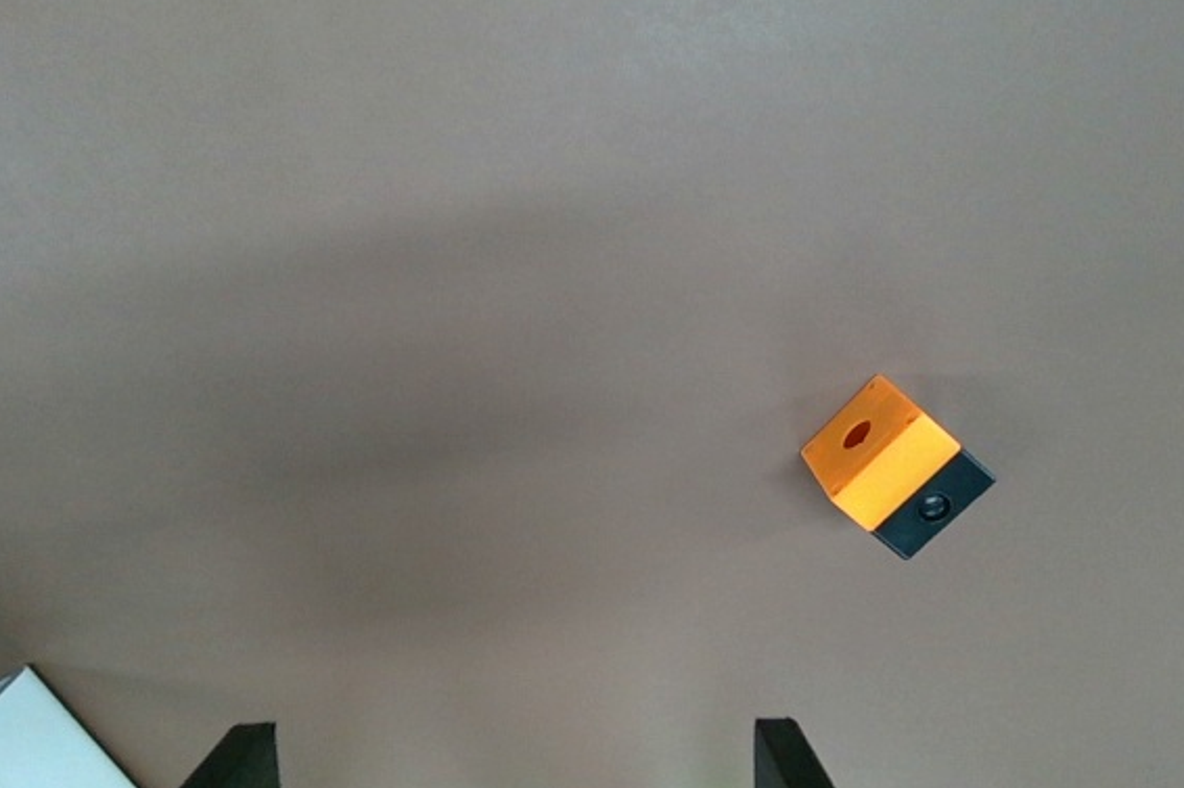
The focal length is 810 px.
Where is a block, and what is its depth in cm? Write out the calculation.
Pixel: (888, 465)
Edge pixels: (839, 414), (948, 523)
Size in the image = sqrt((948 - 839)^2 + (523 - 414)^2) = 154 px
Actual size ≈ 9.2 cm
Depth = focal length * actual size / size in the image = 810 * 9.2 / 154 = 48.4 cm
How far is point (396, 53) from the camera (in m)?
0.444
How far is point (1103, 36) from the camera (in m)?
0.435
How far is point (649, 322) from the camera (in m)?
0.499
